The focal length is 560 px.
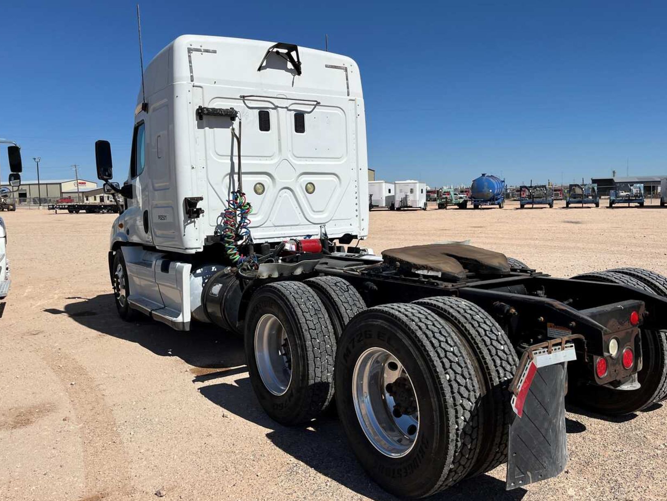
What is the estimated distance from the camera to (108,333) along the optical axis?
736 cm

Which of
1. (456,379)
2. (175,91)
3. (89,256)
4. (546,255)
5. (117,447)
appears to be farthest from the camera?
(89,256)

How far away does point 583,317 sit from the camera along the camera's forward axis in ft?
9.42

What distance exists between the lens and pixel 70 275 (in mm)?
12859

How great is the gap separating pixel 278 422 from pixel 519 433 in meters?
2.10

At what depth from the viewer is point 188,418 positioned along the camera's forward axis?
4.45 m

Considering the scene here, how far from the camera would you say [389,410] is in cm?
342

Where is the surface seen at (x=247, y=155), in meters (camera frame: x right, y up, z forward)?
(-0.95, 1.06, 6.23)

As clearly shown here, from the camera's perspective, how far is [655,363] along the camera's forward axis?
367 centimetres

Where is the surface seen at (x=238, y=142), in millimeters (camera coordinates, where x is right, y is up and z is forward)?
(-1027, 1174, 6070)

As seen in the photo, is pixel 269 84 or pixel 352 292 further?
pixel 269 84

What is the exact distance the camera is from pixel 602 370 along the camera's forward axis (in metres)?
2.98

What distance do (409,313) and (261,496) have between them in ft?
4.46

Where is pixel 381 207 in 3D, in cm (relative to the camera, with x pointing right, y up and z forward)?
(494, 438, 5692)

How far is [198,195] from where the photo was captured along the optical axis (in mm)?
5957

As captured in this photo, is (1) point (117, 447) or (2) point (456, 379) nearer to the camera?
(2) point (456, 379)

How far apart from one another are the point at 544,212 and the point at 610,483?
35517 millimetres

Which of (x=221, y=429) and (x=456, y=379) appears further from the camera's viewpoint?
(x=221, y=429)

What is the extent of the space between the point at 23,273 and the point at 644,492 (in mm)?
13503

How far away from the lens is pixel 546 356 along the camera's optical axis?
106 inches

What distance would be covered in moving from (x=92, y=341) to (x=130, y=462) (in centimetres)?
361

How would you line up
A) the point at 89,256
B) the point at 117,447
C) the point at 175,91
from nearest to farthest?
the point at 117,447 < the point at 175,91 < the point at 89,256

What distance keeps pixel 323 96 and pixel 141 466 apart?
454cm
